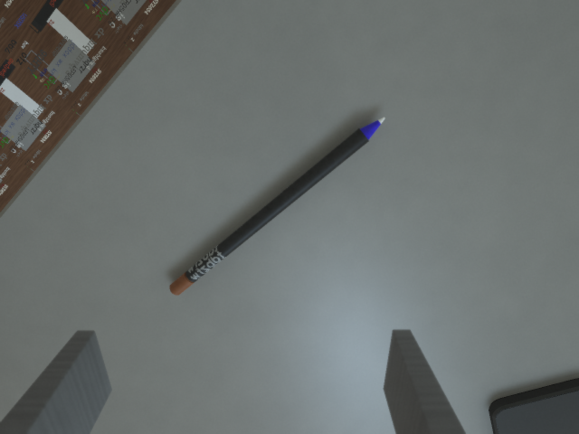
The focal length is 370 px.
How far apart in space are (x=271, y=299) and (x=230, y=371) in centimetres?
6.6

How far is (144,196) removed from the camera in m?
0.185

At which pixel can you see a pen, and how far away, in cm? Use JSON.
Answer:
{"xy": [276, 205], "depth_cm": 18.1}

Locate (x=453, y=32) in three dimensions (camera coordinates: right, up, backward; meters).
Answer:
(0.070, 0.079, -0.156)

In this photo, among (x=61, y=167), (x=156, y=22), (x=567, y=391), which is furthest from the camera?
(x=156, y=22)

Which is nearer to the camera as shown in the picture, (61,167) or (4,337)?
(61,167)

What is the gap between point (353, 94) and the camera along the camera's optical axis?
166mm

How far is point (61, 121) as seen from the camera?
1030 mm

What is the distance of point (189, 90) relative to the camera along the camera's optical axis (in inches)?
6.42

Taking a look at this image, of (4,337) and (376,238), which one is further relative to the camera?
(4,337)

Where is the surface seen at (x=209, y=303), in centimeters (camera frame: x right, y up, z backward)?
(-4.7, -5.1, -21.7)

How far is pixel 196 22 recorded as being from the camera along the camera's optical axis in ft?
0.496

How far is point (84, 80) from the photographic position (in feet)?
3.227

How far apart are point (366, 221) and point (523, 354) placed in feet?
0.502

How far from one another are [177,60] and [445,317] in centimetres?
20.6

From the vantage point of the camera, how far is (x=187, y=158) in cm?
17.7

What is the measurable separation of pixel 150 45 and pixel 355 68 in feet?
0.288

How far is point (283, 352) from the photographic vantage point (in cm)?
23.6
